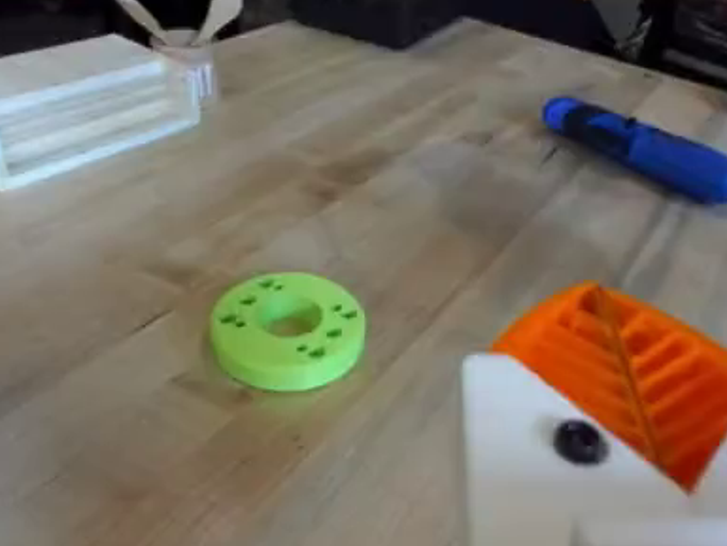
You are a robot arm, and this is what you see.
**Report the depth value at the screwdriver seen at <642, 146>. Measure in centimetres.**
62.0 centimetres.

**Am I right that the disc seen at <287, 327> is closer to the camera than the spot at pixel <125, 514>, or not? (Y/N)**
N.

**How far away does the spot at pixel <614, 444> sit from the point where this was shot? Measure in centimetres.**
10.5 centimetres.

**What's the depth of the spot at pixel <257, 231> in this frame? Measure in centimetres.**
52.4 centimetres.

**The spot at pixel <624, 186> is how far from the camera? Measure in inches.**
24.6 inches.

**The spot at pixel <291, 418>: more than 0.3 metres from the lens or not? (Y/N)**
Y.

